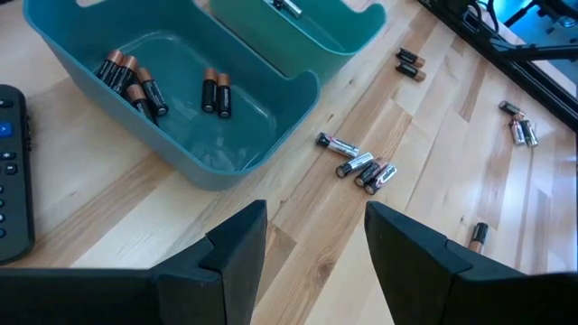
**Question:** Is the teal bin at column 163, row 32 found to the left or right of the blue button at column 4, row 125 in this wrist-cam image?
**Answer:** Right

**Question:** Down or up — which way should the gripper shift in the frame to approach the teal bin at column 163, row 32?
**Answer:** Up

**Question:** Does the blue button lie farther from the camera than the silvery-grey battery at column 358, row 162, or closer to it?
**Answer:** Closer

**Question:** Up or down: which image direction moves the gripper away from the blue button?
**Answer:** Down

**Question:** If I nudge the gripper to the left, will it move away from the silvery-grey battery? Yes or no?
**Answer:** Yes

